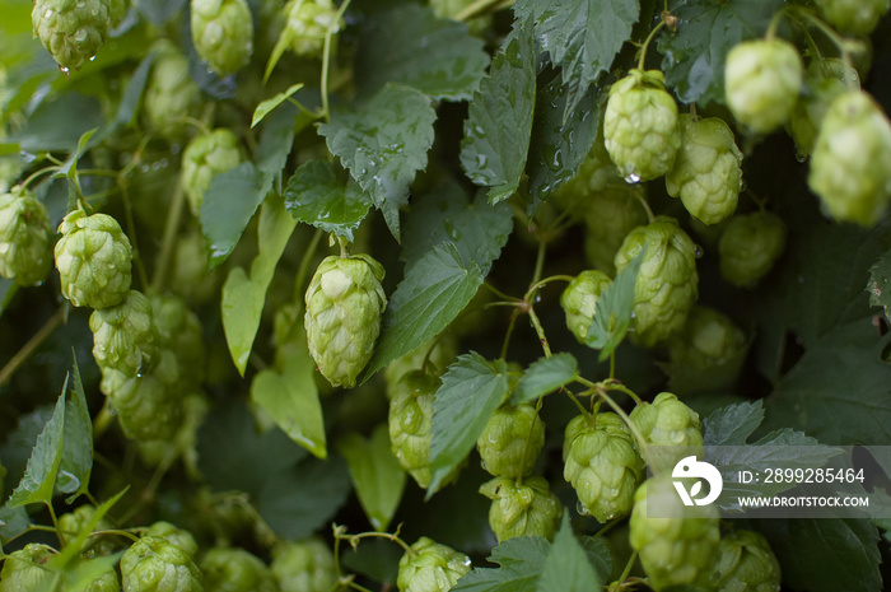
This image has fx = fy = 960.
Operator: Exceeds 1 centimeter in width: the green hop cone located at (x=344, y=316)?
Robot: Yes.
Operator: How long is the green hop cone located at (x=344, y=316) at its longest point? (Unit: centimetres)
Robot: 3.8 centimeters.
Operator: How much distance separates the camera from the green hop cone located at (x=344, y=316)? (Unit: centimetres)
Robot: 28.1 centimeters.
